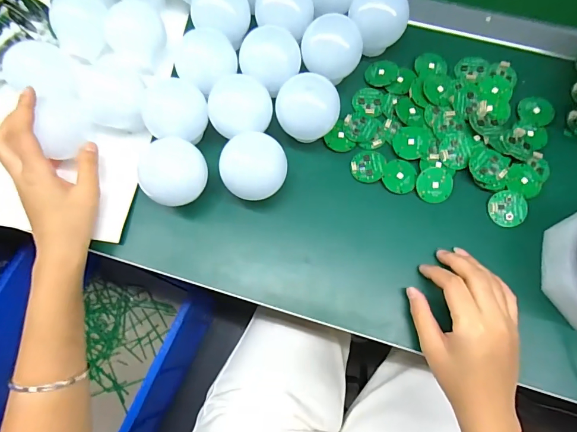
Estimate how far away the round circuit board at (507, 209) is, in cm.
35.7
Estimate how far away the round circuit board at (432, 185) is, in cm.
36.1
